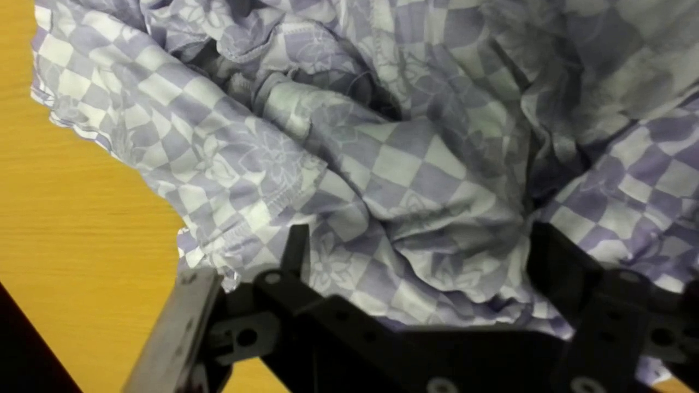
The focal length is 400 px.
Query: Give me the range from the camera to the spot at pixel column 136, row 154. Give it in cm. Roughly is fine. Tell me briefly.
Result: 19 cm.
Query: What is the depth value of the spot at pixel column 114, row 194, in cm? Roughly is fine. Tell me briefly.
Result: The camera is 28 cm from the spot at pixel column 114, row 194.
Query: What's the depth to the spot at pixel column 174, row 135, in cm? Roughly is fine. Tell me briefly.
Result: The spot at pixel column 174, row 135 sits about 19 cm away.
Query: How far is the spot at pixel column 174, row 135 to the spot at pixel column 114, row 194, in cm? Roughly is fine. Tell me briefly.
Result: About 13 cm.
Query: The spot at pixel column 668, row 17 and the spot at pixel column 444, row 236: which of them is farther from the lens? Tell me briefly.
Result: the spot at pixel column 444, row 236
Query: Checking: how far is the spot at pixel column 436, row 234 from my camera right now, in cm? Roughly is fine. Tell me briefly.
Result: Roughly 15 cm.
